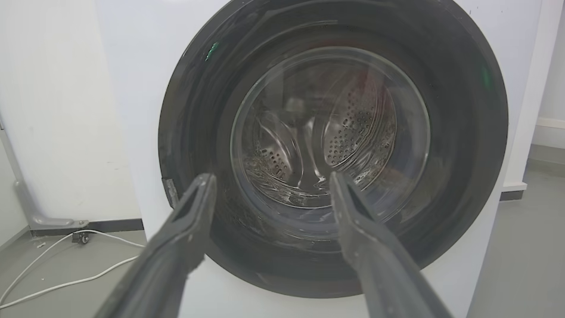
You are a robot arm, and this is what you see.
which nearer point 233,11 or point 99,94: Point 233,11.
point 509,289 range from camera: 0.781 m.
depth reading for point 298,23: 0.364 m.
